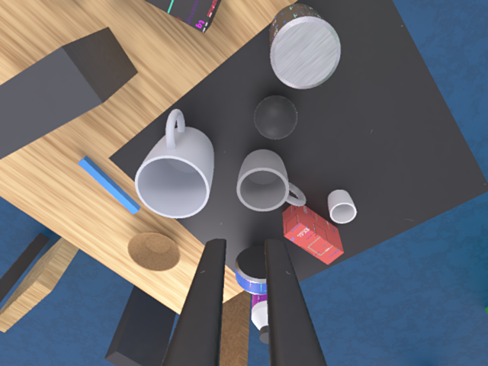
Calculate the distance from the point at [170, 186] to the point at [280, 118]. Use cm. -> 19.0
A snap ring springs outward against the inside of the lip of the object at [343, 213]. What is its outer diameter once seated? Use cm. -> 3.4
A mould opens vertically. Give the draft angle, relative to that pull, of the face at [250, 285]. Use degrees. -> 69
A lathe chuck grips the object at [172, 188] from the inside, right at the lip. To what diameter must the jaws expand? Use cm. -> 8.7
